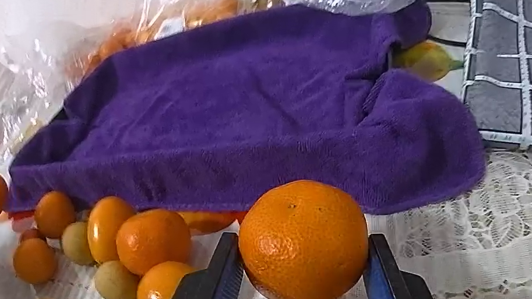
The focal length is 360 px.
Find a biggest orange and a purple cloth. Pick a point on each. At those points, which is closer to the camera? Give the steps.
Biggest orange: at (303, 234), depth: about 10.1 cm
Purple cloth: at (219, 113), depth: about 27.3 cm
Compare the depths: 10.1 < 27.3
Answer: biggest orange
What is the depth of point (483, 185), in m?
0.163
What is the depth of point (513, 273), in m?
0.125
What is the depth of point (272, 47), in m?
0.335
